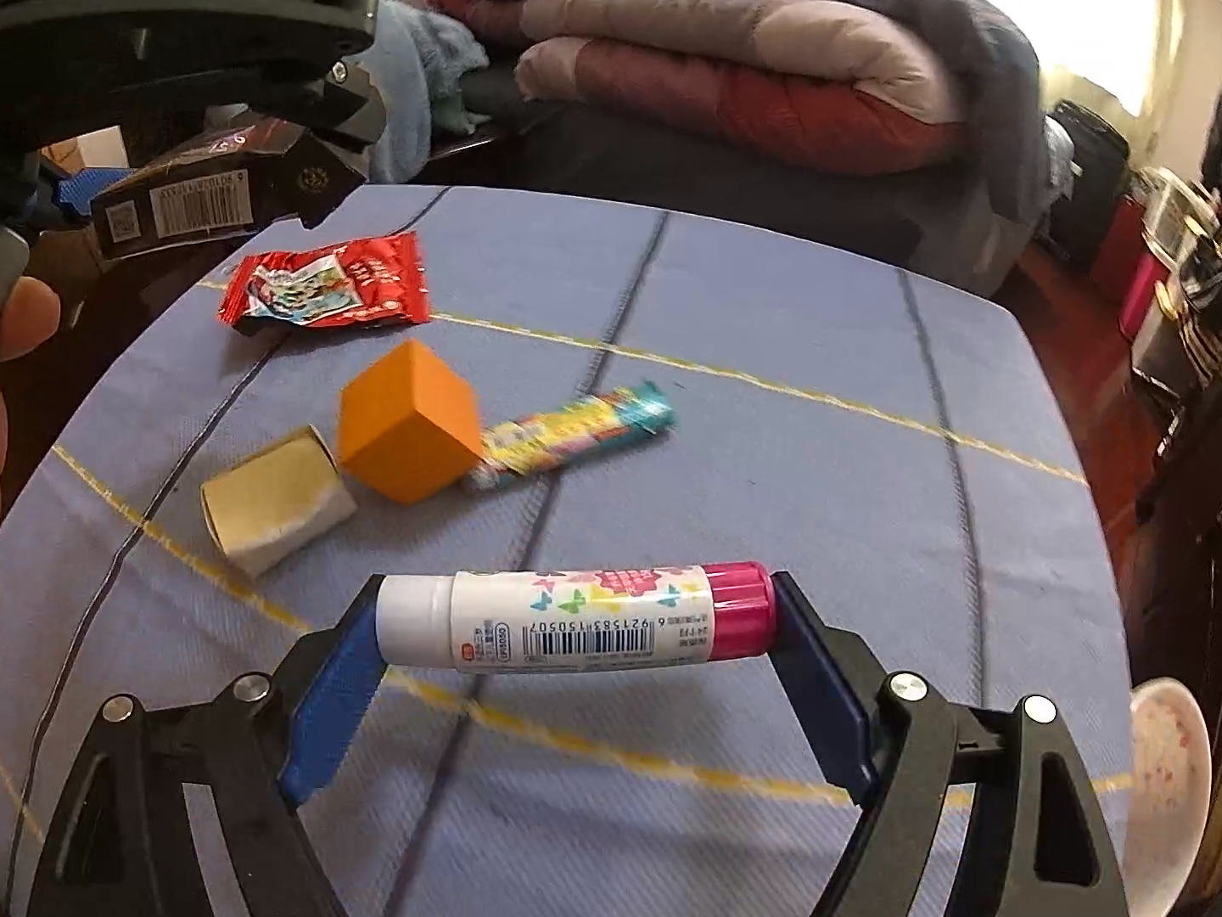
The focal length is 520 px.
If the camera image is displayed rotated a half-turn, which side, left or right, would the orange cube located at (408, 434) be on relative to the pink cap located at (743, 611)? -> right
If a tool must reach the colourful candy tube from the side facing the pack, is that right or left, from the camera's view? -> left
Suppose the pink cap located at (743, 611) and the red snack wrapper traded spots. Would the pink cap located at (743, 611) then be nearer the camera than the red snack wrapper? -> no
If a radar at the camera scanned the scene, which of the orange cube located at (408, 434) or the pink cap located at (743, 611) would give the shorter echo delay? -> the pink cap
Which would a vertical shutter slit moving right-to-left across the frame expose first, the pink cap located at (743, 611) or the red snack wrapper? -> the pink cap
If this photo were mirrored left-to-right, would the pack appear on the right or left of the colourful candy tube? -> right
